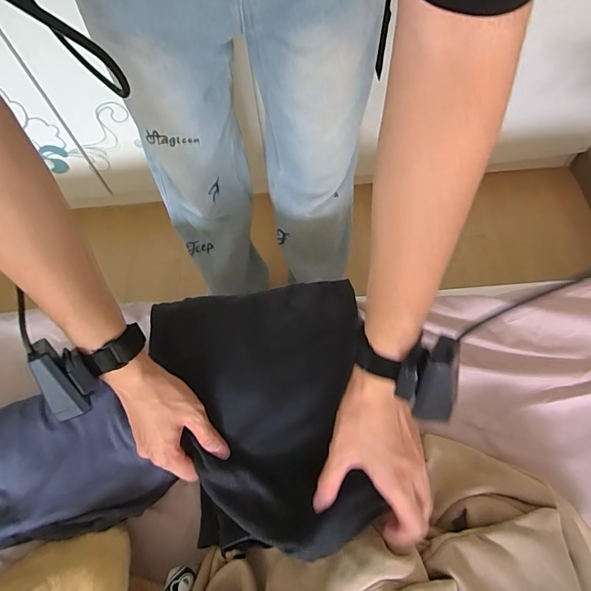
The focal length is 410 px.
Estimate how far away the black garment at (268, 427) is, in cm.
45.6
